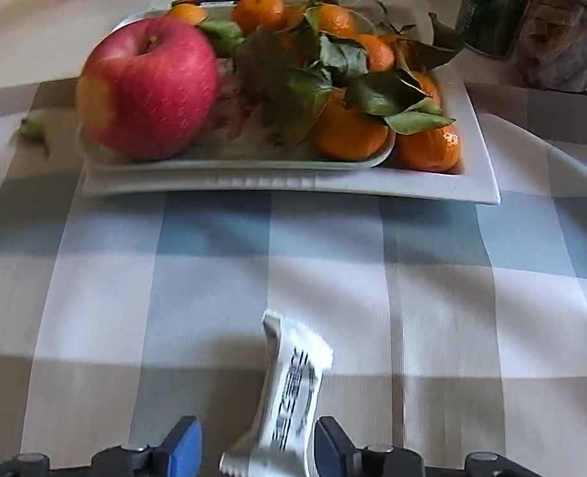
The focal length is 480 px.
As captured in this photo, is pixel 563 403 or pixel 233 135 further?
pixel 233 135

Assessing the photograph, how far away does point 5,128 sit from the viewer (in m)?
0.320

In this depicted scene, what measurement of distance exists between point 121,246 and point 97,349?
0.210 ft

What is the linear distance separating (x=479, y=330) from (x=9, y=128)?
360mm

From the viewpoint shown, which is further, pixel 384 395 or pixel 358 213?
pixel 358 213

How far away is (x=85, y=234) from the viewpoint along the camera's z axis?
27.1cm

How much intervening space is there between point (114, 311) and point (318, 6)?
0.219 meters

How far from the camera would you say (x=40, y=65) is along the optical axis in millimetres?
363

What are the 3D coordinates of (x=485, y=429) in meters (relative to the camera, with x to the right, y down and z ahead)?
(0.101, 0.095, 0.218)

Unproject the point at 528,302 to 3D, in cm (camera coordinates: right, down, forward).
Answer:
(13.9, 3.3, 25.5)

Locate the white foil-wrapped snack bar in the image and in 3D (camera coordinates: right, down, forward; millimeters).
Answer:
(286, 411), at (-2, 76, 200)

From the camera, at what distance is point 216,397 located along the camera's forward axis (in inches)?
8.80

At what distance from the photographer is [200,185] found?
0.265m

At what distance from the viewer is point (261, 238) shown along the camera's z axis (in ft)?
0.889

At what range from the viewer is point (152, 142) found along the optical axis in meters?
0.233

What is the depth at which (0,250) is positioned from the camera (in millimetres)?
264

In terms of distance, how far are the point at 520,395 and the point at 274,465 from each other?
0.138 m

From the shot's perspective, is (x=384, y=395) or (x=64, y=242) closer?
(x=384, y=395)
